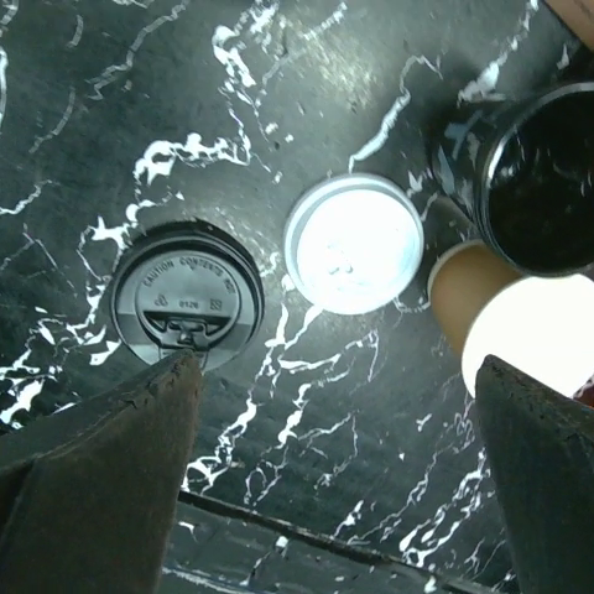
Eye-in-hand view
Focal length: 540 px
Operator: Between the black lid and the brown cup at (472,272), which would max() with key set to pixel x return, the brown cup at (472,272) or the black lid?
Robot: the brown cup
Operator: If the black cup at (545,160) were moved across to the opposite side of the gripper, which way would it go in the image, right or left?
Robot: left
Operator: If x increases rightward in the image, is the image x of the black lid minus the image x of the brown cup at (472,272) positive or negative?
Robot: negative
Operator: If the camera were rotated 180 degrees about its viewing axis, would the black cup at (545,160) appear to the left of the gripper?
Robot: yes
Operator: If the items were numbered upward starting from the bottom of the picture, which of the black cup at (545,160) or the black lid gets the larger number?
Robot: the black cup
